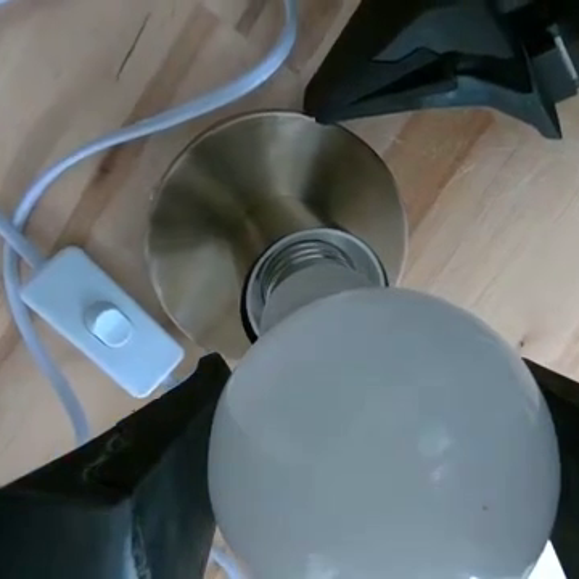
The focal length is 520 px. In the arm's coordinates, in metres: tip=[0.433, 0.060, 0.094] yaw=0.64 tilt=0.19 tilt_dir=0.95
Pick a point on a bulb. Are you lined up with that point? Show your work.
Bulb: pixel (385, 452)
Going straight down, the gripper lands at: (371, 380)
Error right in the image: about -0.009 m, after correcting for the viewing angle (in raw pixels, the point is right of the landing spot)
Error up in the image: about 0.008 m, after correcting for the viewing angle (in raw pixels, the point is below the landing spot)
Image right, in the arm's axes = (cos(yaw), sin(yaw)) = (cos(0.64), sin(0.64)) = (0.802, 0.597)
Image up, in the arm's axes = (-sin(yaw), cos(yaw)) = (-0.597, 0.802)
Move = error right * image right + error up * image up = -0.009 * (0.802, 0.597) + 0.008 * (-0.597, 0.802) = (-0.012, 0.001) m
New position = tip + move = (0.433, 0.060) + (-0.012, 0.001) = (0.421, 0.061) m
Length of the move = sqrt((-0.012)^2 + 0.001^2) = 0.012 m
Lined up (within 0.02 m)? 0.012 < 0.02, so yes
